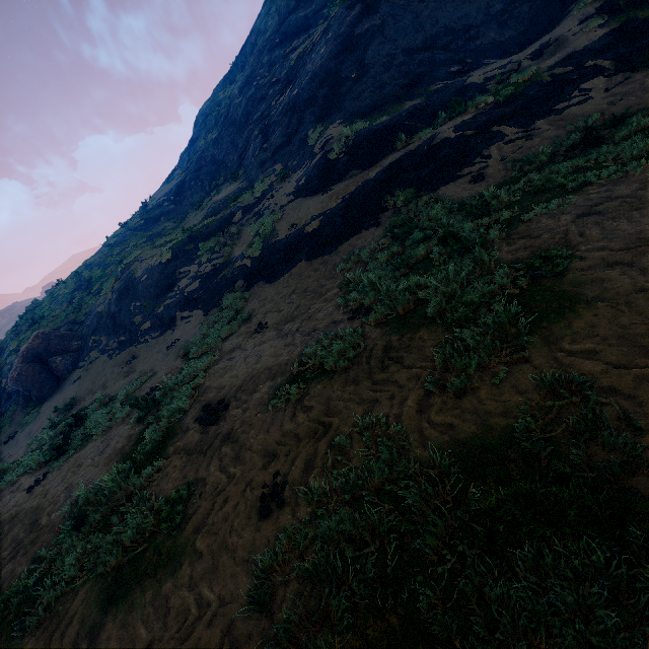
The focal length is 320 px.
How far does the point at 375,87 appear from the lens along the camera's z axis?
1481cm

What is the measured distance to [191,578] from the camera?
3.10 meters

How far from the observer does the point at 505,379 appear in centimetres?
310

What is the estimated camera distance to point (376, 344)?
493 centimetres

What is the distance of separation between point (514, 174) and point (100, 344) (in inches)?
738

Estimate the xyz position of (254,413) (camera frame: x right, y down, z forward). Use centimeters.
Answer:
(-111, 140, 513)

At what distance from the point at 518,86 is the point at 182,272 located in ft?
49.9

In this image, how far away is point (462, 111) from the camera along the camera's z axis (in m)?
10.3

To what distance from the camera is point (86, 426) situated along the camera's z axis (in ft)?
32.3

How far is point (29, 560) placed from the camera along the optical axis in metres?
4.99

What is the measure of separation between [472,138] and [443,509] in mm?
10673

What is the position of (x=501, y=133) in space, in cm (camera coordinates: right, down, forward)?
(508, -549, 932)

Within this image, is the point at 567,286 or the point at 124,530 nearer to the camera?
the point at 567,286

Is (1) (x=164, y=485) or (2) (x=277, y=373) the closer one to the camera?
(1) (x=164, y=485)

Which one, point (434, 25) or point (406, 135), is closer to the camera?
point (406, 135)

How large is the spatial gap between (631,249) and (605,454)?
109 inches

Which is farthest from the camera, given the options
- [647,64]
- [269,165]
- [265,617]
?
[269,165]

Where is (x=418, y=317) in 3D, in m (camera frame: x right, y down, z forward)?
(1.42, -0.10, 4.90)

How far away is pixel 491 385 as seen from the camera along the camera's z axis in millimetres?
3131

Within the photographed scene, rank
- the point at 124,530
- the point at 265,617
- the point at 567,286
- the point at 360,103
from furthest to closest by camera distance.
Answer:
the point at 360,103, the point at 124,530, the point at 567,286, the point at 265,617

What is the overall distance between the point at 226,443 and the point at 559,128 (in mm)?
10796

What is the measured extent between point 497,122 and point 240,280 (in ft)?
32.6

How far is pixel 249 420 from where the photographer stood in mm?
5012
